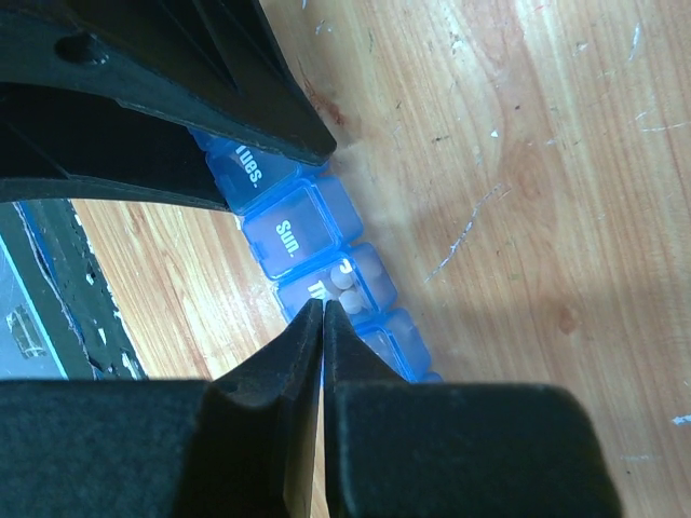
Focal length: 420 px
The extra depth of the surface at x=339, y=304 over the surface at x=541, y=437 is 11 cm.
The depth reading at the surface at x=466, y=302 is 15 cm.
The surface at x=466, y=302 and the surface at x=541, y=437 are 12 cm apart.
